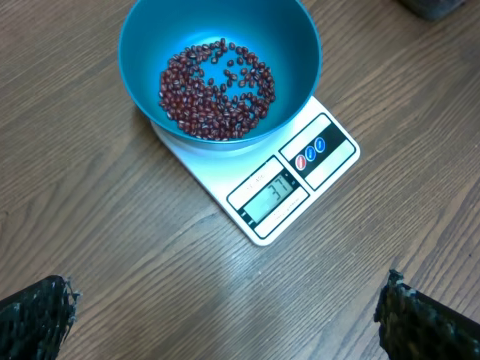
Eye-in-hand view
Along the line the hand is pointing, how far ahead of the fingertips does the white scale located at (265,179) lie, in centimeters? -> 22.0
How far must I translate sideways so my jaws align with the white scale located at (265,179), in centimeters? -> 3.7 to the right
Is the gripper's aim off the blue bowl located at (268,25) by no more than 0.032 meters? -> no
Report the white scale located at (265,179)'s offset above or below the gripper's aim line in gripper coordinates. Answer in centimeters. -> 6.9 down
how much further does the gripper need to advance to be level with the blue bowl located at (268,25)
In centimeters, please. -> 27.6
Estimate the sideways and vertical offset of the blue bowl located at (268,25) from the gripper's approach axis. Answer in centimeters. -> 3.9 to the right; 7.0 up
